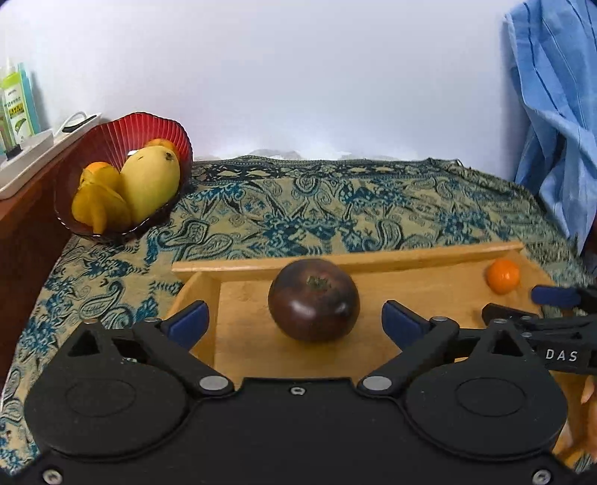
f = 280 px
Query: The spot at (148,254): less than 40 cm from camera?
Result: yep
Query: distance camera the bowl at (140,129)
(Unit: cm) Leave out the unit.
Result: 37.2
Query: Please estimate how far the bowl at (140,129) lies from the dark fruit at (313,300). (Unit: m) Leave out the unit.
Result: 0.388
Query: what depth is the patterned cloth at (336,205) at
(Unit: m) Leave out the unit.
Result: 0.349
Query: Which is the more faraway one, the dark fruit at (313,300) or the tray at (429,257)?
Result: tray
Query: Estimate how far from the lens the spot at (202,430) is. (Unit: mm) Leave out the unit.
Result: 43
